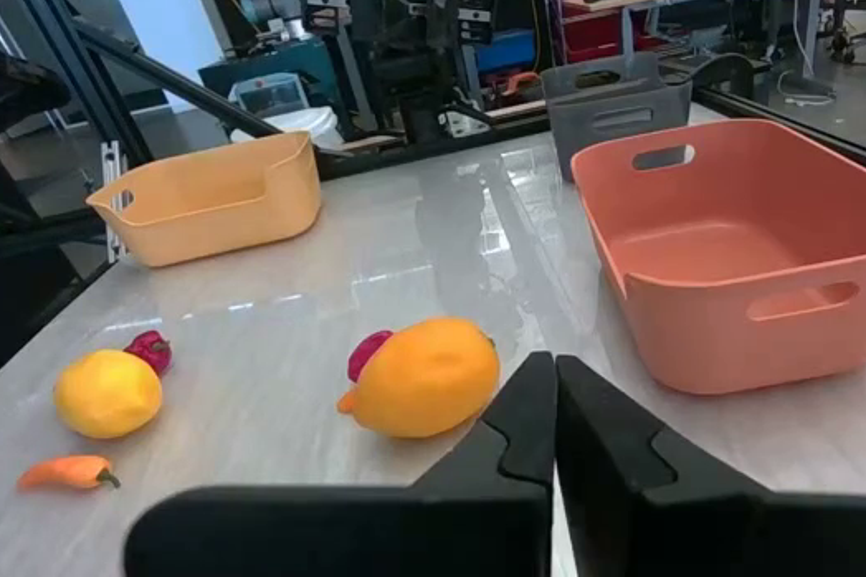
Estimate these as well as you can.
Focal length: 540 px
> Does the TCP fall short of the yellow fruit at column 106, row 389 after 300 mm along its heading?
no
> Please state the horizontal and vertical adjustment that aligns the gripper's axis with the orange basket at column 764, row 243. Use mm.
right by 171 mm and down by 52 mm
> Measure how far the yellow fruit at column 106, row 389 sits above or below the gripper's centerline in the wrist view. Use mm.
down by 105 mm
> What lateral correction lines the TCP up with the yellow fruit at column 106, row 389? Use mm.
left by 239 mm
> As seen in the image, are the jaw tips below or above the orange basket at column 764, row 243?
below
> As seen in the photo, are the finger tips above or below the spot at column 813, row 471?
above
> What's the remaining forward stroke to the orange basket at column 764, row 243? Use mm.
273 mm
